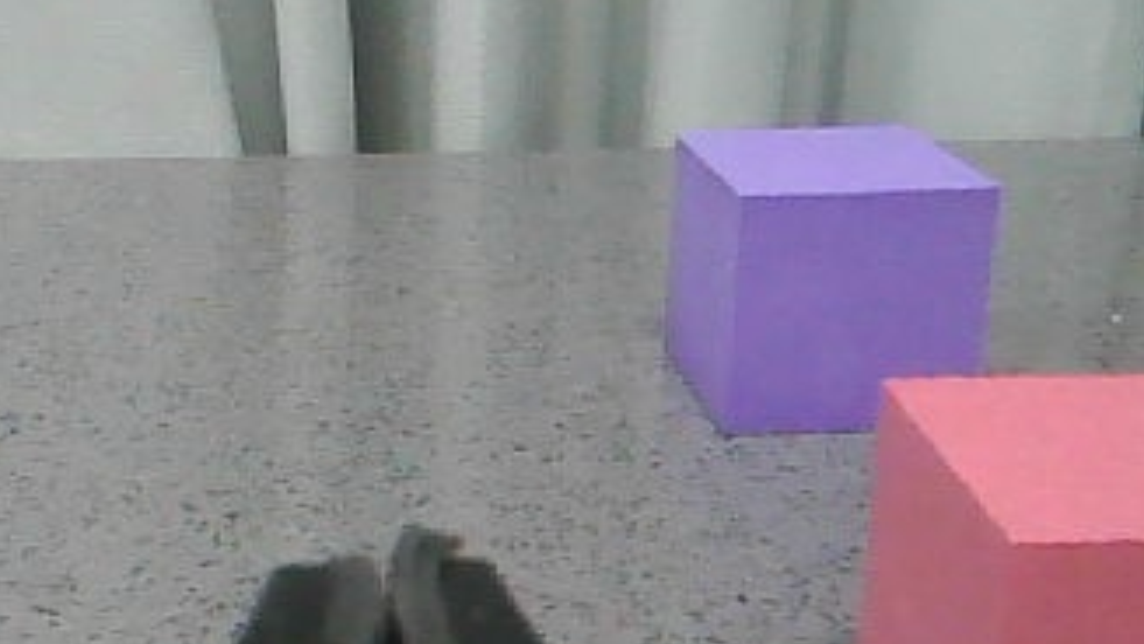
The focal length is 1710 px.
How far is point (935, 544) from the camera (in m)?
0.26
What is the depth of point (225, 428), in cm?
41.5
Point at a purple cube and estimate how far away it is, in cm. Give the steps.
Position in the image: (830, 246)
Edge pixels: (669, 280), (988, 280)
Apparent size = 988 - 669 = 319 px
Real size: about 8.0 cm
Distance = focal length * real size / apparent size = 1710 * 8.0 / 319 = 42.9 cm
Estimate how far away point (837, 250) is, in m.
0.39
